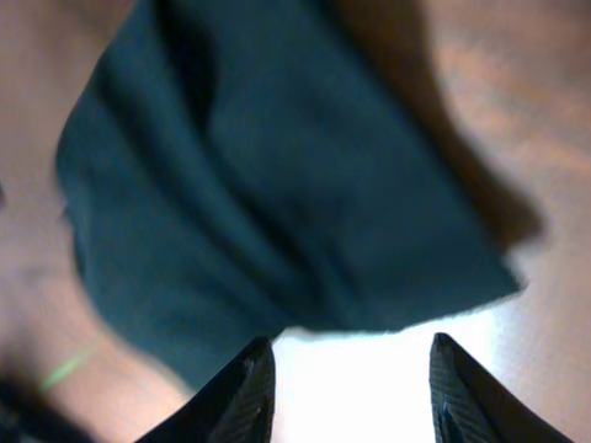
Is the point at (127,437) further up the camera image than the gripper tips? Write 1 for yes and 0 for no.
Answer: 0.
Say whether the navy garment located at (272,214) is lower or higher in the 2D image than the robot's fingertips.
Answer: Higher.
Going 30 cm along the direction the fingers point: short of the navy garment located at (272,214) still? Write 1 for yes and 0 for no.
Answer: 0
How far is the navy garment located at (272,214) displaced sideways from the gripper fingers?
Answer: Left 0.041 m.
